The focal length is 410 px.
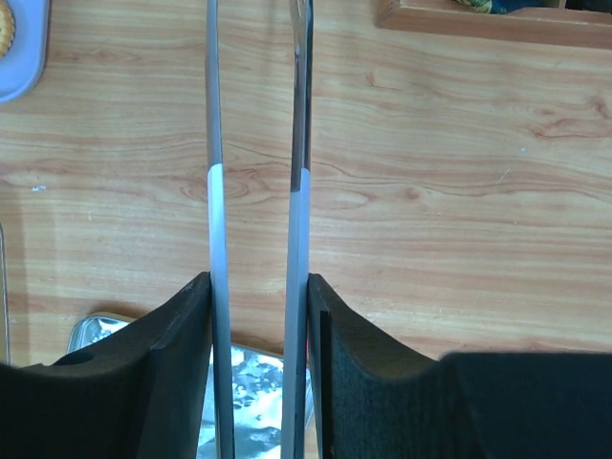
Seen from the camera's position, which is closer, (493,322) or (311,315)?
(311,315)

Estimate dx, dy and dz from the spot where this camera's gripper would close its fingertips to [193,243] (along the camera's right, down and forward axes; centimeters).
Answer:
(-6.4, -0.9, 14.0)

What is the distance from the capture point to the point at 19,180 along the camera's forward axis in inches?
10.49

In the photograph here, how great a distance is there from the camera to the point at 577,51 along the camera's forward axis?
0.285 meters

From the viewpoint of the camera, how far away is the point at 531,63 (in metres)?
0.284

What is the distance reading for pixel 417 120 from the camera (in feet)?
0.934

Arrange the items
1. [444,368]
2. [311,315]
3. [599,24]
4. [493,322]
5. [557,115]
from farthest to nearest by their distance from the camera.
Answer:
[493,322] > [557,115] > [599,24] > [311,315] > [444,368]

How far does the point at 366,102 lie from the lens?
0.279 m

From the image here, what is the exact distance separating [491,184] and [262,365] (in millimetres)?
212

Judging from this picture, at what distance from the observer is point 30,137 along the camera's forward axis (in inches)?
10.28

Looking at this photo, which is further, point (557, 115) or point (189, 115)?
point (557, 115)

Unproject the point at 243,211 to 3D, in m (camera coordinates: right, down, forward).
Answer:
(-0.044, -0.012, 0.287)

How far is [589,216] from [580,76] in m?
0.100

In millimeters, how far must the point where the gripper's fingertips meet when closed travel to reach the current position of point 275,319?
166

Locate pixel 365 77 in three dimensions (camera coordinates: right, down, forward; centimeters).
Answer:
(3.9, -10.1, 27.5)

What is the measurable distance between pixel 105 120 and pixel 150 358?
0.239m

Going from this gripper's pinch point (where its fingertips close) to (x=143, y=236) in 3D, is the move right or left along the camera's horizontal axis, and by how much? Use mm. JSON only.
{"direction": "left", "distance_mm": 98}

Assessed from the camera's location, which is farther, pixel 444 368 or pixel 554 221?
pixel 554 221

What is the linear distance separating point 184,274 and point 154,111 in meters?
0.115

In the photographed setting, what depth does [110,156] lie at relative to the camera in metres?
0.269

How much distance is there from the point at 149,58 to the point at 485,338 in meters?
0.316

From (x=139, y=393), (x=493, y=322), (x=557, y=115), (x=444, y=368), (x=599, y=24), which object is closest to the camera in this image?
(x=444, y=368)

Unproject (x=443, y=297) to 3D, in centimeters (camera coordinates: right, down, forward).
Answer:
(10.2, 5.1, 31.6)

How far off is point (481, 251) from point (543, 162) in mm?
76

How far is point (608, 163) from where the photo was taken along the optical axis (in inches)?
12.01

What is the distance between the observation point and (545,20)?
9.09 inches

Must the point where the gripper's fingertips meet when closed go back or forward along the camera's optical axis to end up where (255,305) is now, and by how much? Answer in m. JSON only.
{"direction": "forward", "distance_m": 0.155}
